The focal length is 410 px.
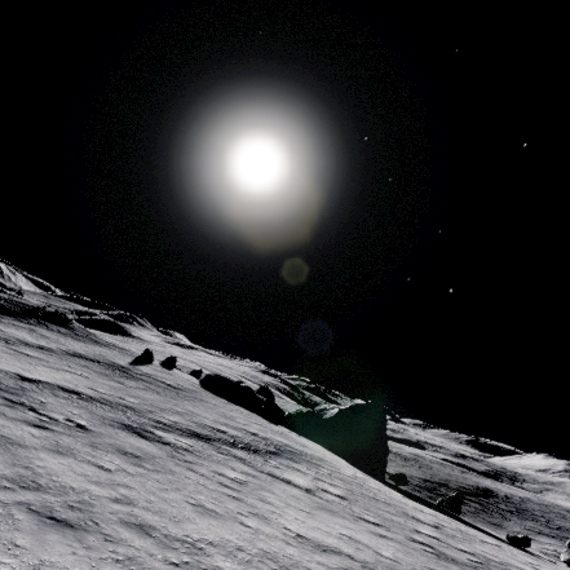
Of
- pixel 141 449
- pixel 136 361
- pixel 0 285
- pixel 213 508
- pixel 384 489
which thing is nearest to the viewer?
pixel 213 508

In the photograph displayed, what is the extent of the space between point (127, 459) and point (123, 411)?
7240mm

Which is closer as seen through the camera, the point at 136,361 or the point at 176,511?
the point at 176,511

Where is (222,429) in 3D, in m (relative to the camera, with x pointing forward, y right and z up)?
(23.57, -3.49, -8.43)

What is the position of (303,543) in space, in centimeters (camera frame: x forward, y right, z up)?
(1085, 51, -702)

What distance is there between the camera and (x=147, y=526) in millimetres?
8854

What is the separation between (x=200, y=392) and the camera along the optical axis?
36.6 meters

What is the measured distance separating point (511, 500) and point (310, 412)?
159 feet

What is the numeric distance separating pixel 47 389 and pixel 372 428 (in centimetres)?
2945

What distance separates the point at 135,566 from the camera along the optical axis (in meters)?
7.19

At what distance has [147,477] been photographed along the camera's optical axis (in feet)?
39.0

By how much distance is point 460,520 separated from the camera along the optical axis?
24.5m

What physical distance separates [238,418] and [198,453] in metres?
13.4

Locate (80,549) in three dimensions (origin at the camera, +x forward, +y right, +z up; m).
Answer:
(7.15, -3.52, -4.63)

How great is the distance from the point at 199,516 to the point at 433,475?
71126mm

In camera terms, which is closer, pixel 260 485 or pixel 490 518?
pixel 260 485

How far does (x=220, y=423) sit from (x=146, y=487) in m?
14.6

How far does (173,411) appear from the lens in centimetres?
2392

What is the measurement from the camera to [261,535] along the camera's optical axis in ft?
34.2

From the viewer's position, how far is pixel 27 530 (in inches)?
284

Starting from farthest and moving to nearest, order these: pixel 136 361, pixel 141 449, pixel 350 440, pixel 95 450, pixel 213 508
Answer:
pixel 136 361 > pixel 350 440 > pixel 141 449 > pixel 95 450 > pixel 213 508

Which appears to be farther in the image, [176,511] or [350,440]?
[350,440]

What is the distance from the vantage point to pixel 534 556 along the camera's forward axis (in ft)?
62.8
